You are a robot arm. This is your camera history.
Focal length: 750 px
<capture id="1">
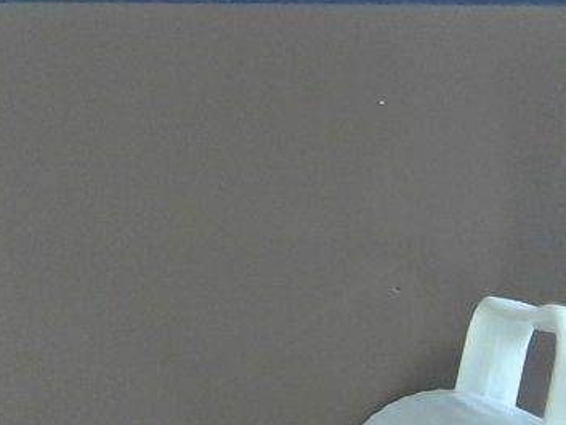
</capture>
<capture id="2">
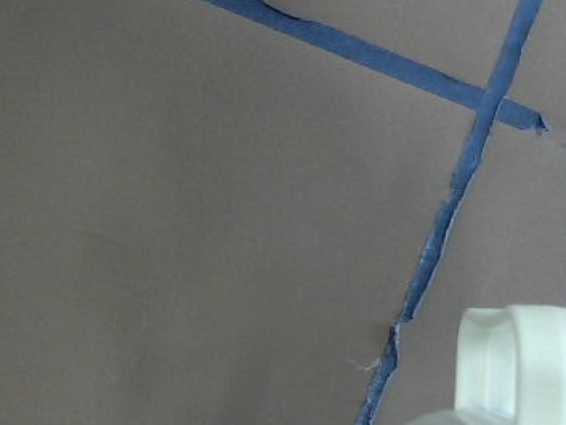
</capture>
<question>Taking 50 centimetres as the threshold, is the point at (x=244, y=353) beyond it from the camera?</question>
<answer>nope</answer>
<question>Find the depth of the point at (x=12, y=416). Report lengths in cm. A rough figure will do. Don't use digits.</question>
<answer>thirty-two centimetres</answer>
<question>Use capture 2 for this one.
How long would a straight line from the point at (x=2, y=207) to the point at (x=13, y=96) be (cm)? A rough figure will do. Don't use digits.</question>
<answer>five centimetres</answer>
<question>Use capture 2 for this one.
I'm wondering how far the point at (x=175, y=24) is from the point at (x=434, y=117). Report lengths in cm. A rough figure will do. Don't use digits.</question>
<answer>twelve centimetres</answer>
